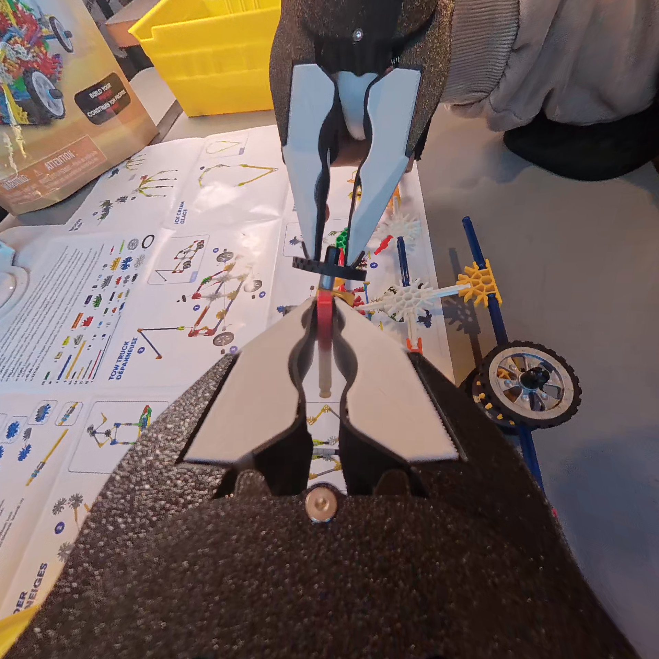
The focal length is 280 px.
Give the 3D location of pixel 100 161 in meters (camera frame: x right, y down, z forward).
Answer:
(-0.317, -0.233, 0.383)

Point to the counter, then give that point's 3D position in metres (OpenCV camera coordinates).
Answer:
(588,249), at (0.211, -0.065, 0.225)

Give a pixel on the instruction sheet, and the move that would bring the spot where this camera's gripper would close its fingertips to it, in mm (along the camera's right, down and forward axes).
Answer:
[142, 285], offset (-190, -30, 128)

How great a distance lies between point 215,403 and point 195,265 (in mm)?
249

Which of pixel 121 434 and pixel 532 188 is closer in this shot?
pixel 121 434

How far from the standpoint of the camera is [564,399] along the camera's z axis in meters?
0.137

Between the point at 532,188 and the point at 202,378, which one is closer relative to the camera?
the point at 202,378

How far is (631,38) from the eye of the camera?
0.204 m

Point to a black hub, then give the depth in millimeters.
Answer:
(331, 255), 155 millimeters

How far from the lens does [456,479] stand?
60 mm

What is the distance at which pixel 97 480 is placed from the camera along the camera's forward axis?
198 millimetres

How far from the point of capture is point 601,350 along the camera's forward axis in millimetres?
189

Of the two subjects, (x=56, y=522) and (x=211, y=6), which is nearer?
(x=56, y=522)

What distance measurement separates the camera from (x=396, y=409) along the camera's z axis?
76 mm

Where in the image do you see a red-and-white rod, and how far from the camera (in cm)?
(323, 331), 12.5 cm

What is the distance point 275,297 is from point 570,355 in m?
0.229

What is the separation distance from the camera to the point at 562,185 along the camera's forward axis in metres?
0.261

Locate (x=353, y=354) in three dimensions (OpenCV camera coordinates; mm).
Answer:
(8, 9, 97)

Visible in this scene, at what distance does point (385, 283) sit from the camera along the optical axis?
0.241m

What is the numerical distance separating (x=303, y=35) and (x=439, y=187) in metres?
0.188

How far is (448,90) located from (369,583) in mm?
306
